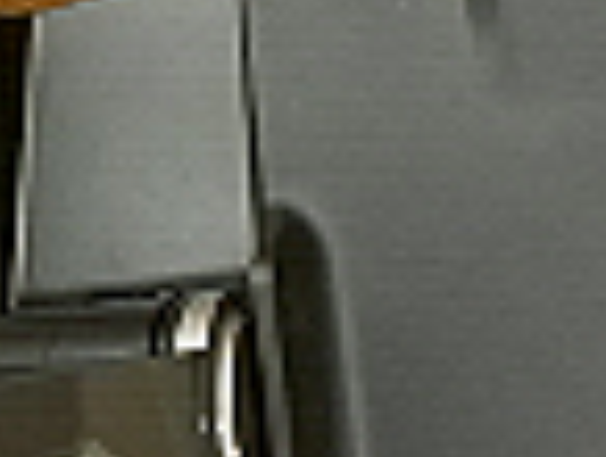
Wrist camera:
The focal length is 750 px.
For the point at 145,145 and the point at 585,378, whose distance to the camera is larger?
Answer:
The point at 145,145 is further.
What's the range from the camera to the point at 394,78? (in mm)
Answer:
Somewhere near 436 millimeters.
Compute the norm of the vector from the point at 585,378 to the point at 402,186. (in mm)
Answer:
Approximately 126 millimeters.
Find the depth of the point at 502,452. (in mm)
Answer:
It's about 397 millimeters away.
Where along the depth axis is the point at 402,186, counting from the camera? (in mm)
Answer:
The point at 402,186 sits about 422 millimeters away.
